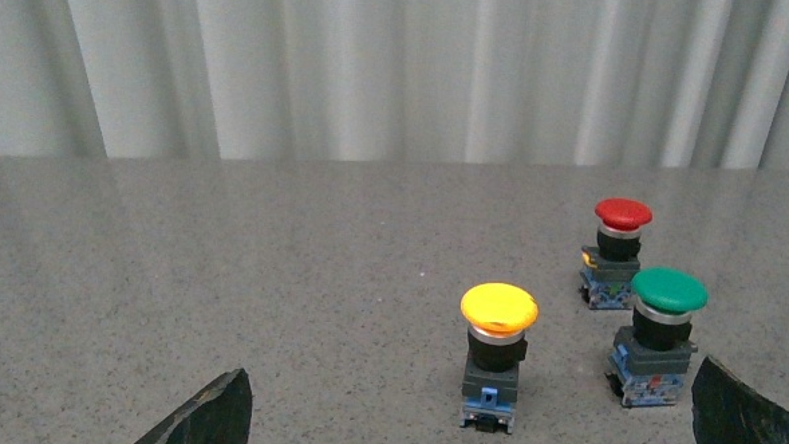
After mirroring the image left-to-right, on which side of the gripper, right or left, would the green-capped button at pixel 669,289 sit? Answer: Left
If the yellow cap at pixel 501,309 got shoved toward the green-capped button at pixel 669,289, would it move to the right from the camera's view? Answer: Yes
